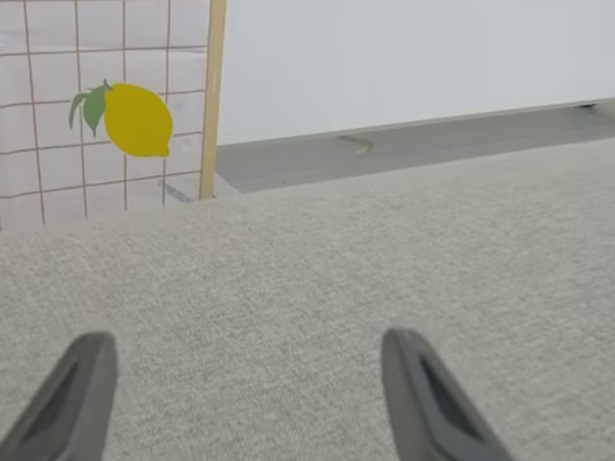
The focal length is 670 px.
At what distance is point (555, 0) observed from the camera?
1.303 metres

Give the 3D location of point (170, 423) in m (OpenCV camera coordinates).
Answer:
(-0.032, 0.045, 0.151)

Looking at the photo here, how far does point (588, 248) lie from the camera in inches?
10.47

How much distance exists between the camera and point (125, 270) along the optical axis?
213 millimetres

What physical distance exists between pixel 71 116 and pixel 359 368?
0.613 m

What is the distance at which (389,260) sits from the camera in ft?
0.774

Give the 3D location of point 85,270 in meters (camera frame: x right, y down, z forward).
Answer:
(-0.072, 0.012, 0.212)

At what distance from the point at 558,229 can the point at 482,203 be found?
3.3 centimetres

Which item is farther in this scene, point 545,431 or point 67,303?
point 67,303

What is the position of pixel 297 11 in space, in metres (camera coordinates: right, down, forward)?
(-0.018, -0.314, 1.014)

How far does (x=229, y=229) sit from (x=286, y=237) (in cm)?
2.1

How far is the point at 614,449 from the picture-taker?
6.48 inches

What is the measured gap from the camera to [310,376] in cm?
17.3

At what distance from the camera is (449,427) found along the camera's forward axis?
9.2cm

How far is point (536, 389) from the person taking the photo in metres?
0.182

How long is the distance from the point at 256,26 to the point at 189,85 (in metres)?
0.260

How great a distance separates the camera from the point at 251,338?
0.606ft

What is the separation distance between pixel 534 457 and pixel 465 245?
0.354ft

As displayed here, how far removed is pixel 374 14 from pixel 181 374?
1.004m
